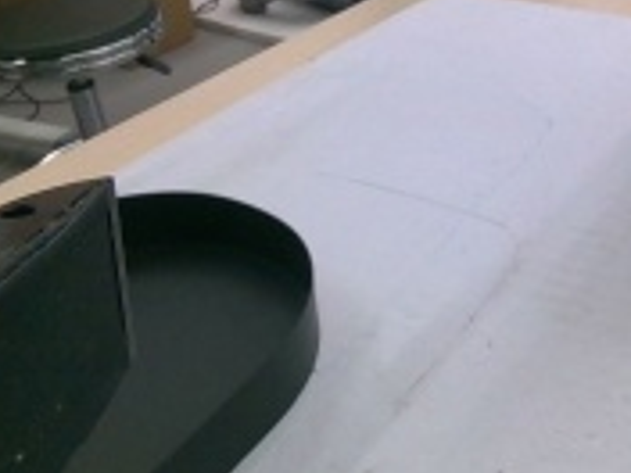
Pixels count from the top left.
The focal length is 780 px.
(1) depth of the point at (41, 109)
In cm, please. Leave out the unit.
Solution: 213.2
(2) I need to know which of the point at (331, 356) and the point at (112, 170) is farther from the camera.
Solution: point at (112, 170)
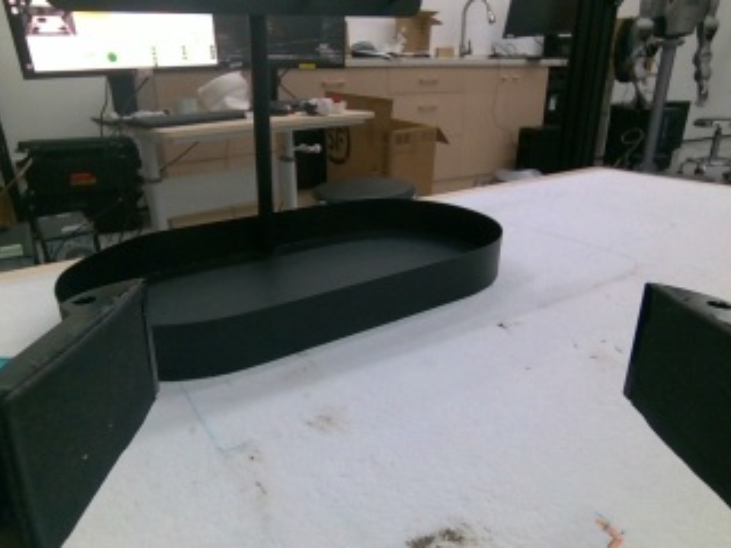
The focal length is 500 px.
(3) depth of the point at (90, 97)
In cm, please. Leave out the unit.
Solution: 259.5
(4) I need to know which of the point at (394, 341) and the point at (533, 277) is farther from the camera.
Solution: point at (533, 277)
